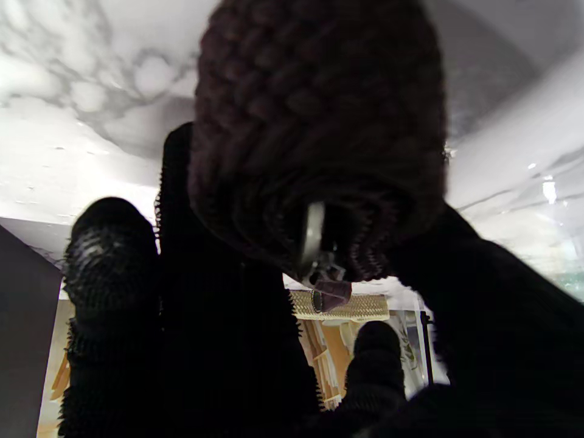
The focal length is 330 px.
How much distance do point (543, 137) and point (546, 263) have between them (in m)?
0.250

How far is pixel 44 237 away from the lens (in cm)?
17.3

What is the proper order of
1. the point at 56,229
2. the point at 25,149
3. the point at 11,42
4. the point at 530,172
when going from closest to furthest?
the point at 11,42 → the point at 25,149 → the point at 530,172 → the point at 56,229

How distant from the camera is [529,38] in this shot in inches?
2.63

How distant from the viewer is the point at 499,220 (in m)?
0.177

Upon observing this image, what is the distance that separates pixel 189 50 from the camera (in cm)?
6.5

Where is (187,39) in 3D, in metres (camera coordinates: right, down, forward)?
(-0.020, -0.034, 0.062)

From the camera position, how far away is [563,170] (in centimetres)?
12.4

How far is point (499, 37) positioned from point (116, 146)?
0.097 m

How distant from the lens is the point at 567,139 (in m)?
0.103

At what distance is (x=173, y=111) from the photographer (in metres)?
0.081

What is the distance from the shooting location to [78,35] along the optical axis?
0.196 ft

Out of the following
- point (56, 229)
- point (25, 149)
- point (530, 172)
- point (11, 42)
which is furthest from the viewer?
point (56, 229)

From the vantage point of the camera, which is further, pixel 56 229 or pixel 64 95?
pixel 56 229

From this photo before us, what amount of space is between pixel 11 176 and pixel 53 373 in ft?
1.816

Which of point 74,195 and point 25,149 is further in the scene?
point 74,195

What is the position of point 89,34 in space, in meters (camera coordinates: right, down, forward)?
(-0.037, -0.034, 0.060)

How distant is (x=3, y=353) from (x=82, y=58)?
18.0 cm

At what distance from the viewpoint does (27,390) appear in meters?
0.203

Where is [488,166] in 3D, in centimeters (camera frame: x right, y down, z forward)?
(6.8, -1.8, 11.9)

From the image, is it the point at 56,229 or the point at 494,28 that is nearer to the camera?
the point at 494,28

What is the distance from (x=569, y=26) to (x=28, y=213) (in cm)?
18.6

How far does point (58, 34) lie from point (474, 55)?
0.267 ft
